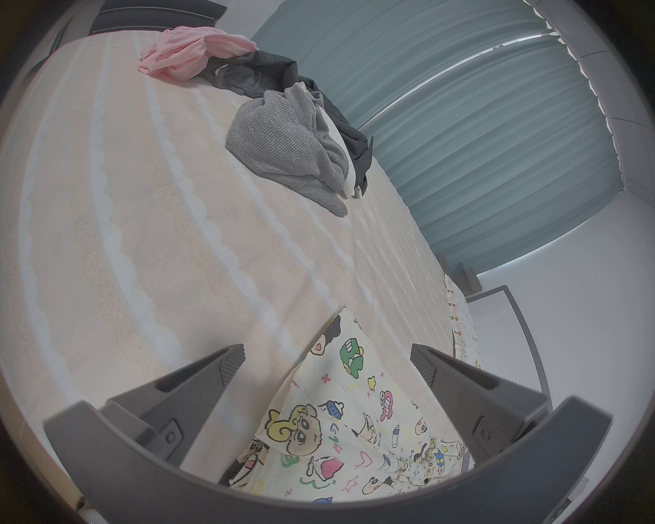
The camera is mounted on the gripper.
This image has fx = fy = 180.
<question>Depth to the surface at (389, 140), please.
(A) 25.4 cm (B) 114.6 cm (C) 53.9 cm</question>
<answer>(B)</answer>
<question>Which lies at the greater depth: the surface at (384, 268) or the surface at (303, 292)?
(A) the surface at (303, 292) (B) the surface at (384, 268)</question>
<answer>(B)</answer>
<question>Of the surface at (212, 191) and the surface at (311, 125), which lies nearer to the camera?
(A) the surface at (311, 125) (B) the surface at (212, 191)</question>
<answer>(B)</answer>
<question>What depth does the camera see the surface at (194, 208) at?
(A) 13.5 cm (B) 3.1 cm (C) 8.3 cm (D) 5.1 cm</question>
<answer>(A)</answer>
